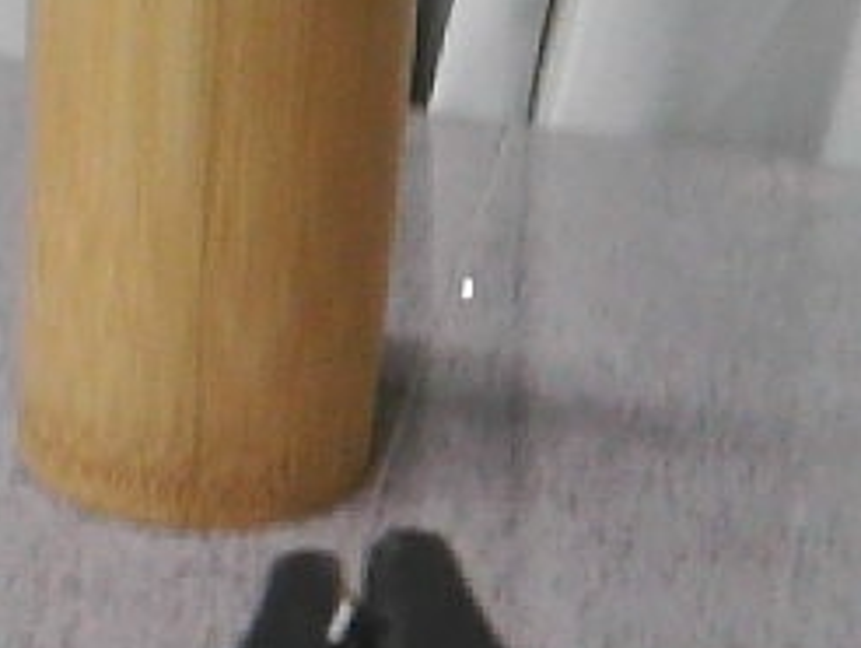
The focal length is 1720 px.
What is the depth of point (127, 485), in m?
0.352
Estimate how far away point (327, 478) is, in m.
0.364
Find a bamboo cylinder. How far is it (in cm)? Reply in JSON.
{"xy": [225, 15], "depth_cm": 31.7}
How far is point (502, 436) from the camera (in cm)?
41.4
